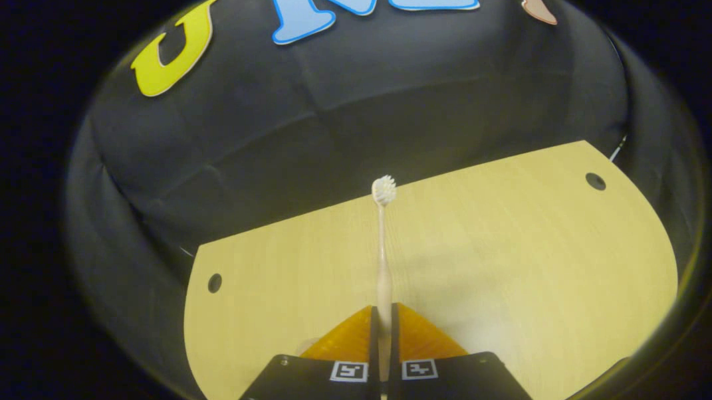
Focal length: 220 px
Straight-line distance, the point at [357, 295] to the point at [369, 269] in inches?
around 2 inches

I'm trying to figure out if the point at [369, 269] or the point at [424, 135] is closer to the camera. Which?
the point at [369, 269]

What depth does the camera see the point at [301, 93] at in inches?
around 12 inches

Can you estimate how far the point at [301, 93] is from the point at [244, 341] in inches?
around 20 inches

depth of the point at [357, 295]
Give it in inches.
around 11 inches

Which of these is closer to the viewer: the point at [304, 248] or the point at [436, 247]?
the point at [436, 247]

